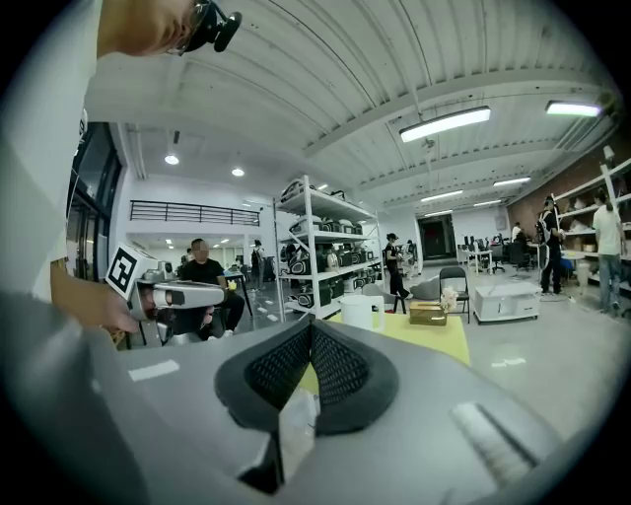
deeper of the kettle at (358, 311) and the surface at (311, 170): surface at (311, 170)
deeper of the surface at (366, 164) and the surface at (233, 320): surface at (366, 164)
the surface at (254, 306) compared to the surface at (374, 130), nearer: surface at (374, 130)
the surface at (348, 207) z-depth (meters): 2.00
range to the surface at (311, 139) (meters): 1.91
d(the kettle at (358, 311), the surface at (366, 164)) (meters): 2.98
